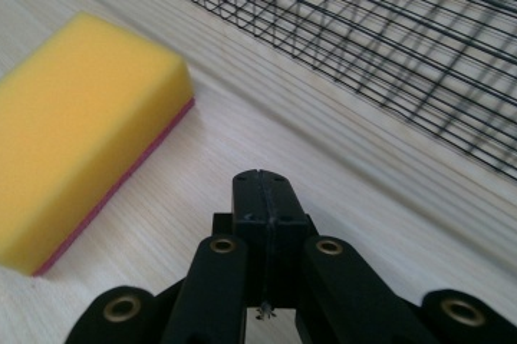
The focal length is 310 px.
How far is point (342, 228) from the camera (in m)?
0.128
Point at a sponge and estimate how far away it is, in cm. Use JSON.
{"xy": [53, 136], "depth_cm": 12.8}
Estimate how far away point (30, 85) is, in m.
0.141
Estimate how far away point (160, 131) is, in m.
0.150
